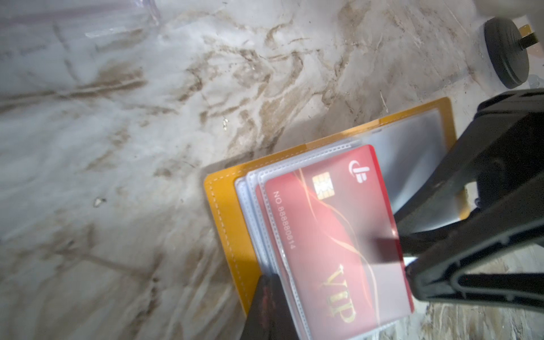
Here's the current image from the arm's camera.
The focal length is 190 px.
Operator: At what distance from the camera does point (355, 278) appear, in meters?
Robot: 0.087 m
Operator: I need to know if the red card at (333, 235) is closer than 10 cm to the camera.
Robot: yep
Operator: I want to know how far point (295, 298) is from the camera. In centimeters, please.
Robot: 8.5 cm
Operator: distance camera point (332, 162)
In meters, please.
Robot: 0.086 m
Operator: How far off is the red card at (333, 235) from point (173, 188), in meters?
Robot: 0.076 m
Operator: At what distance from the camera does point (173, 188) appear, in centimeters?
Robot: 8.9 cm
